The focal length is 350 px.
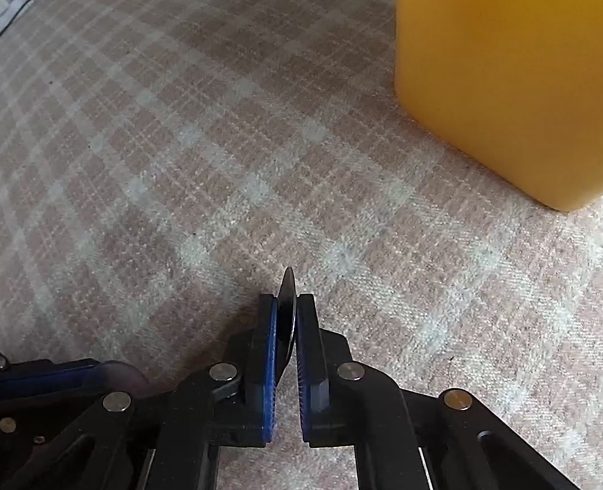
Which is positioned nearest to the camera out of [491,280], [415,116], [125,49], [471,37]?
[471,37]

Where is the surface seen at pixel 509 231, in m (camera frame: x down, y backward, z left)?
(-0.004, -0.132, -0.091)

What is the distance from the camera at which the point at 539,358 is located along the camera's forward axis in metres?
0.12

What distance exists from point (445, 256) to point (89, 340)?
0.539 ft

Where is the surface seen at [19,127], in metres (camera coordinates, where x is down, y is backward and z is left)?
(-0.086, -0.190, 0.219)

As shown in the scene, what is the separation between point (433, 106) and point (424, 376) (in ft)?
0.36

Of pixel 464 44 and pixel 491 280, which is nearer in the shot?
pixel 464 44

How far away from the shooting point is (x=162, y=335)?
0.446 ft

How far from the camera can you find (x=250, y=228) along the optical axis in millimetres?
145

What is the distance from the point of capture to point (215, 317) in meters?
0.14

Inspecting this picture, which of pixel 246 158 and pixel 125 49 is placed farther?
pixel 125 49

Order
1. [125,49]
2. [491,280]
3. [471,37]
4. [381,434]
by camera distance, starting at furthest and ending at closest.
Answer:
[125,49]
[491,280]
[471,37]
[381,434]

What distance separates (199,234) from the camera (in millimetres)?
147

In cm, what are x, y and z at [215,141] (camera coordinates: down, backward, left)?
(-5.0, -16.0, 4.2)

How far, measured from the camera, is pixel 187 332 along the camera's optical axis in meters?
0.14

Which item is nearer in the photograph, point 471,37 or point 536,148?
point 471,37

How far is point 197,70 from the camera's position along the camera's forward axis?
0.18 metres

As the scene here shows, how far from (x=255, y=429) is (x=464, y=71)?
0.411 ft

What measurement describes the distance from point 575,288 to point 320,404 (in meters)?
0.13

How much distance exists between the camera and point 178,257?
0.476ft

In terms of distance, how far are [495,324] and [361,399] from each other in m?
0.08

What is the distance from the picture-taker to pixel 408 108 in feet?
0.48

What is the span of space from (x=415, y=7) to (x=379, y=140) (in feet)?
0.22
